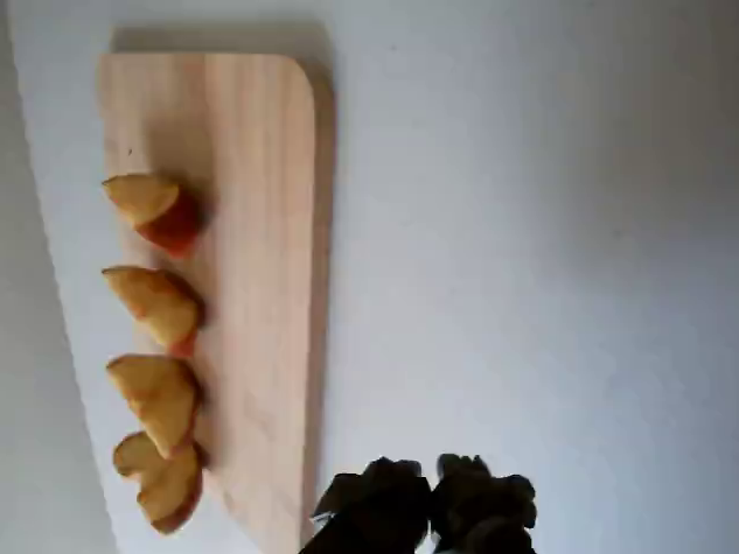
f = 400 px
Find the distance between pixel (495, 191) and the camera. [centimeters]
The camera is 10.9 centimeters from pixel (495, 191).
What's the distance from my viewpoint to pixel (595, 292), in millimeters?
Depth: 101 millimeters.
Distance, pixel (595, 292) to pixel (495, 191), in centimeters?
Best guess: 3.4 centimeters.
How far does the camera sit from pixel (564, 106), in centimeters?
Maybe 9.6 centimeters.
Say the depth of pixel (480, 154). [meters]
Pixel (480, 154) sits about 0.108 meters away.
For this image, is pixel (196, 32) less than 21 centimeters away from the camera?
yes
